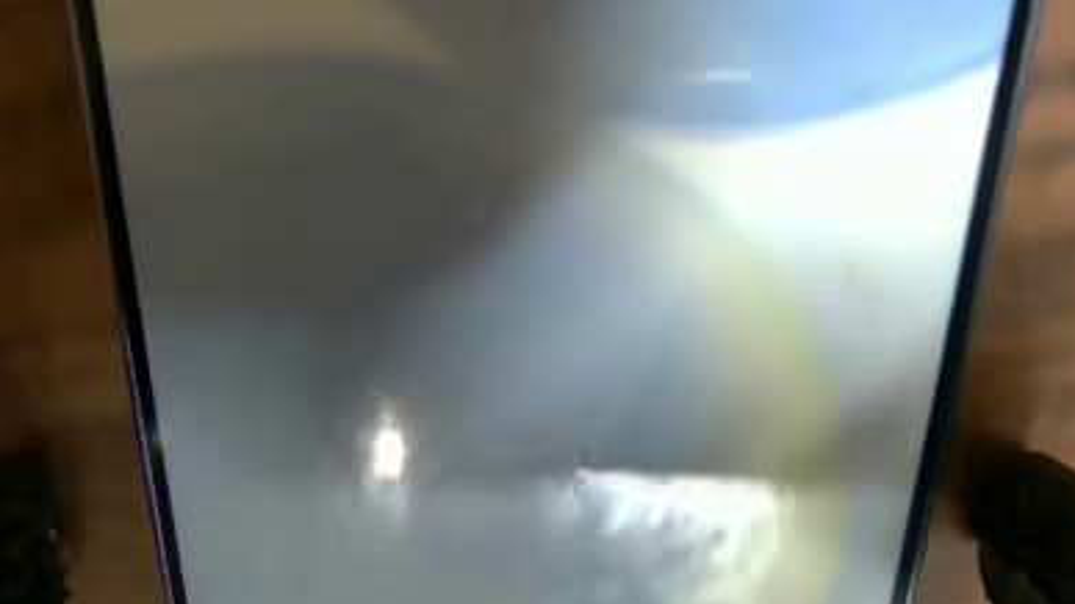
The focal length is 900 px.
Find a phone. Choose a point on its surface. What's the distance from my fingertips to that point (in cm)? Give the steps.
Where the fingertips would meet: pixel (478, 505), depth ≈ 9.5 cm
Phone: pixel (549, 103), depth ≈ 7.3 cm
Ahead = object depth − fingertip depth = 7.3 − 9.5 = -2.2 cm
Right of the fingertips ≈ 0.6 cm
Down from the fingertips ≈ -4.0 cm
Total distance = √(ahead² + right² + down²) = √((-2.2)² + 0.6² + (-4.0)²) = 4.6 cm
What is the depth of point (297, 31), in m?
0.074
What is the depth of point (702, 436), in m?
0.084
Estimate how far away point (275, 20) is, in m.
0.074
